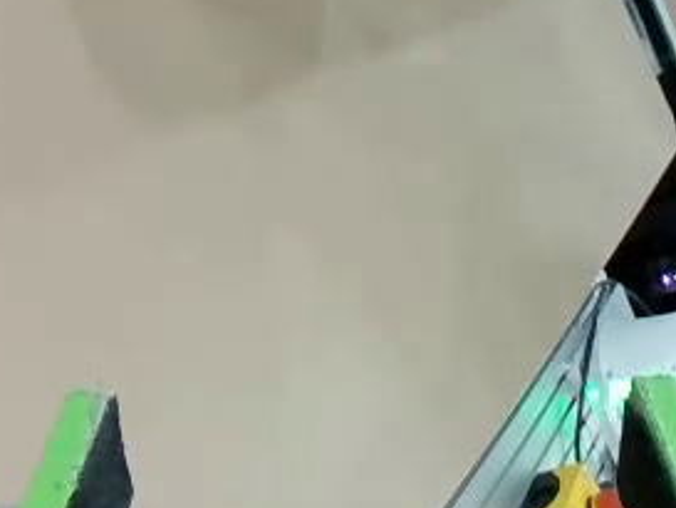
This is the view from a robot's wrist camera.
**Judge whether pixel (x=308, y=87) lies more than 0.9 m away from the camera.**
No.

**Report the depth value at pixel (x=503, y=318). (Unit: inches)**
22.1 in.

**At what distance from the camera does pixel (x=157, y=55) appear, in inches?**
14.8 in.

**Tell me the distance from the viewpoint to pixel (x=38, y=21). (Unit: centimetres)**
32.8 cm.

